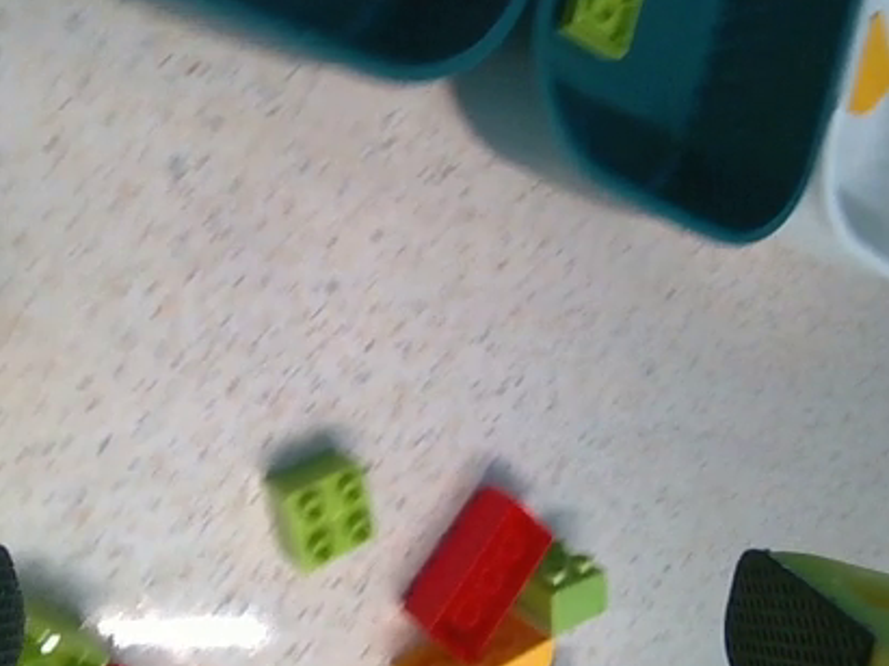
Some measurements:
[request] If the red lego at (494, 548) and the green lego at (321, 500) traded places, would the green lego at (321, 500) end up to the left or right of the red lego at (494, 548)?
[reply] right
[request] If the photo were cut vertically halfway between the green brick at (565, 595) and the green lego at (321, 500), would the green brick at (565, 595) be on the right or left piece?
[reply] right
